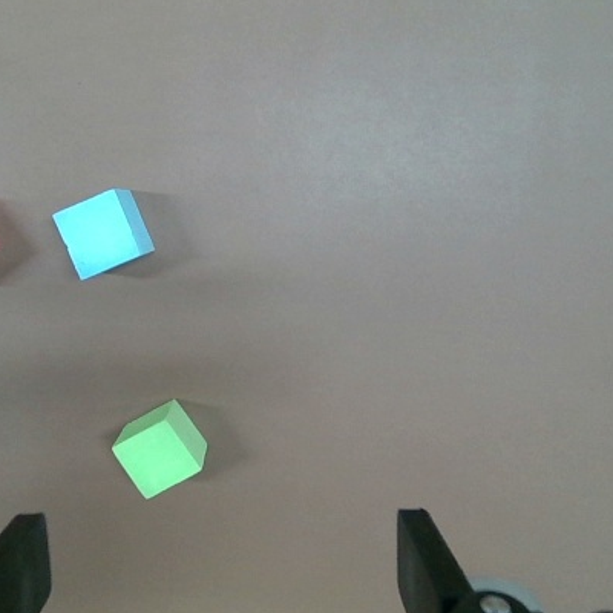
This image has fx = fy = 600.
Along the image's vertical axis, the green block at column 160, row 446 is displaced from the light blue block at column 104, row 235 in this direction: down.
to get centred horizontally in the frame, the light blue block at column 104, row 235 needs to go right.
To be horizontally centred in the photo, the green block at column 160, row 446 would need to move right.
